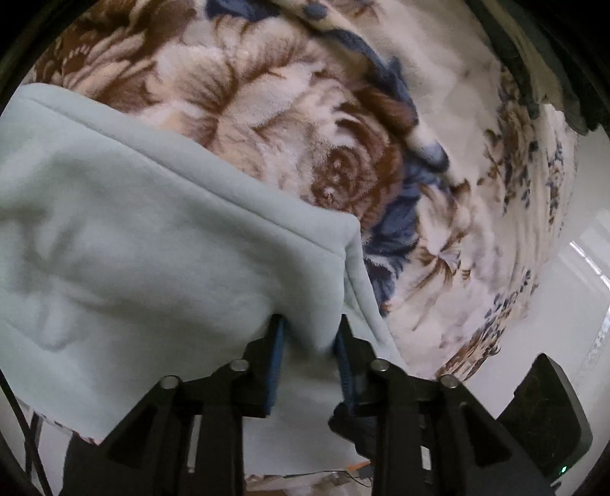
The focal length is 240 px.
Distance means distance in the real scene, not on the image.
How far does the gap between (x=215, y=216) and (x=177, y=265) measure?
3.7 centimetres

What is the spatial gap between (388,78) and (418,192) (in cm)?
8.4

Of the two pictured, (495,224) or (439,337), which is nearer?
(495,224)

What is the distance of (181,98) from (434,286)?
24.2cm

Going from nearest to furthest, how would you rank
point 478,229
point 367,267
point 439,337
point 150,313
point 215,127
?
point 215,127
point 150,313
point 367,267
point 478,229
point 439,337

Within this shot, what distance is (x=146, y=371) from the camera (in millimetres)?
123

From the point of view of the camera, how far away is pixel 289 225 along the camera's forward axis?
113 mm

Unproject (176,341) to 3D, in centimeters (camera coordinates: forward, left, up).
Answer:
(13.1, 8.6, -5.5)

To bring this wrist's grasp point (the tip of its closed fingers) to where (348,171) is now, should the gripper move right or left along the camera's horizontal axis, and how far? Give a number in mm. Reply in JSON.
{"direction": "right", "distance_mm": 25}

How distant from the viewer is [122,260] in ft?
0.342

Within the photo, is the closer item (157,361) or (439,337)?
(157,361)

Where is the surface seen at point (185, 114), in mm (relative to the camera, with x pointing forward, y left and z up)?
(86, 59, 69)

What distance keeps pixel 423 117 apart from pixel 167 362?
24.7 cm

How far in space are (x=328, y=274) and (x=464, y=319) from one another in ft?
0.863

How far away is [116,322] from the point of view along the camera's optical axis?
0.112m

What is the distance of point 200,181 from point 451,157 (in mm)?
180

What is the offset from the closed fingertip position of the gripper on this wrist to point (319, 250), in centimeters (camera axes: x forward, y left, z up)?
(-1.4, -0.6, 3.9)

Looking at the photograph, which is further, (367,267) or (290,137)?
(367,267)

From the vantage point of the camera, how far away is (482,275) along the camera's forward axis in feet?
0.775

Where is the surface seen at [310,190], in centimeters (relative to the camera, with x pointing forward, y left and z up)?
(12.7, -0.2, 3.8)

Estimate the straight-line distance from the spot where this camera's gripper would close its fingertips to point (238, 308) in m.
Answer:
0.040

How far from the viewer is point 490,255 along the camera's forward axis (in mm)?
226

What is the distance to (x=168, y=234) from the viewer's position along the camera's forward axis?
4.35 inches

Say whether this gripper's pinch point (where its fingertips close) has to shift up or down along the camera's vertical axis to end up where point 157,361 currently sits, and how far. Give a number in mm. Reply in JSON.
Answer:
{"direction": "down", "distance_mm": 36}

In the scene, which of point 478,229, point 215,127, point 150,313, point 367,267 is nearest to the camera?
point 215,127

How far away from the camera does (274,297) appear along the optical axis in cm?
12.6

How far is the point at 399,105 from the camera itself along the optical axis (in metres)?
0.120
